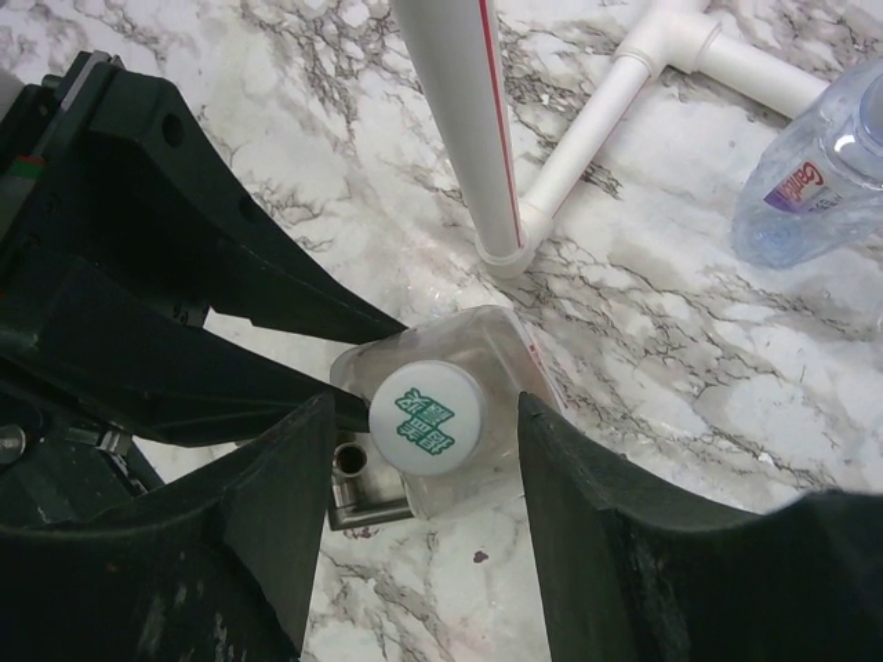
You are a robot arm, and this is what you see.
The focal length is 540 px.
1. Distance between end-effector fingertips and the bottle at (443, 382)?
roughly 1.6 cm
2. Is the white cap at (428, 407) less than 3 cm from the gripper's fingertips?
yep
